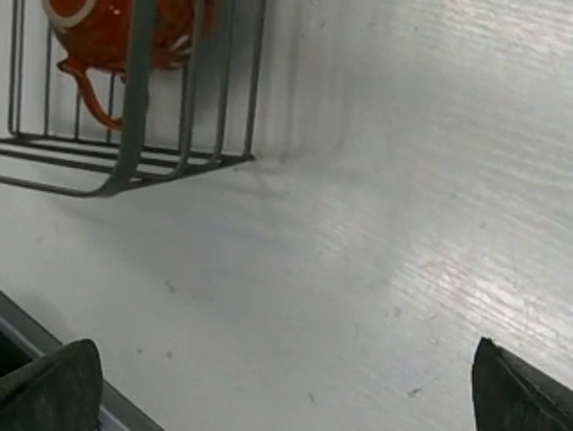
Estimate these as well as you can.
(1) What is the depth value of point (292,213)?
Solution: 36.1 cm
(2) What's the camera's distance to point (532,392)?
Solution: 10.7 cm
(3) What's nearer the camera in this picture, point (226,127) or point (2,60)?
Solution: Point (226,127)
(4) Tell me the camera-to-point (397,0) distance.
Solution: 32.3 cm
